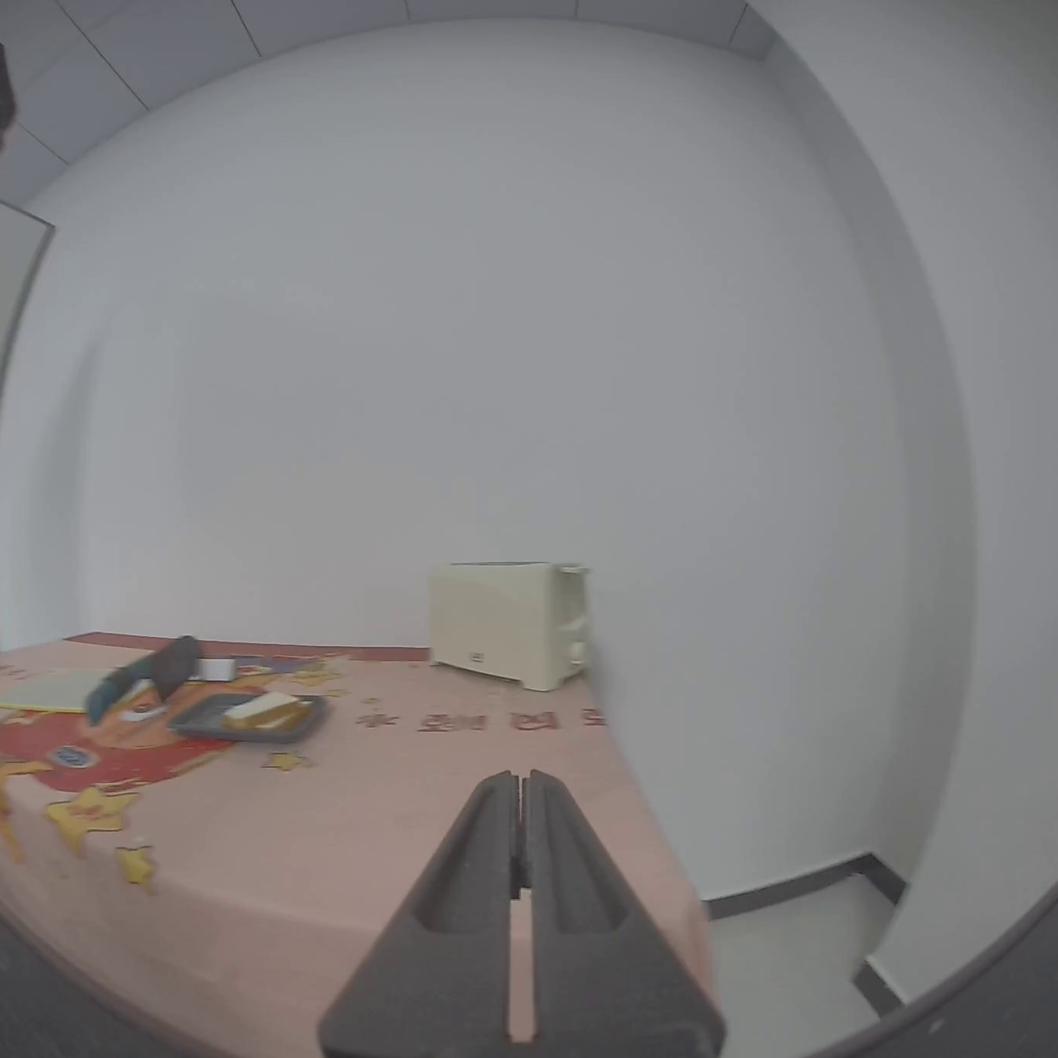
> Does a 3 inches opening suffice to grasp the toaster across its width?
no
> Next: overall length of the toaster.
9.6 inches
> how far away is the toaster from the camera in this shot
20.3 inches
